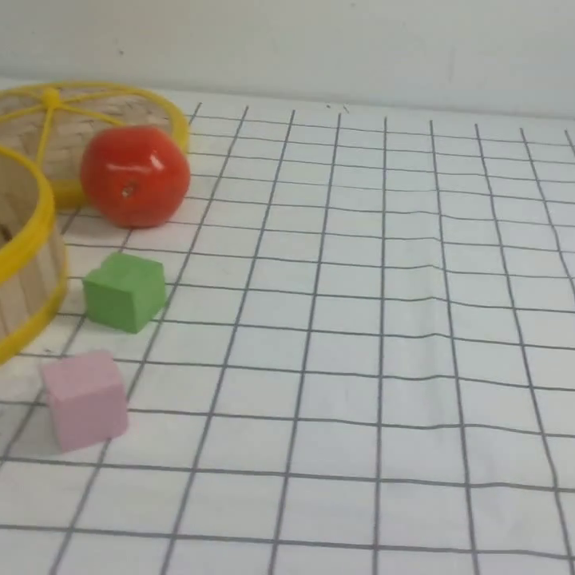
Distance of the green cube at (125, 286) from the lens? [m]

0.444m.

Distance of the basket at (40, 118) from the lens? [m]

0.602m.

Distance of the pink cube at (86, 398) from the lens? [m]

0.367m.

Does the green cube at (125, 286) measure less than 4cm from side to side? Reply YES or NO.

NO.

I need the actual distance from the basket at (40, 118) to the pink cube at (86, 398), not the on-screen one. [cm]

33.6cm.

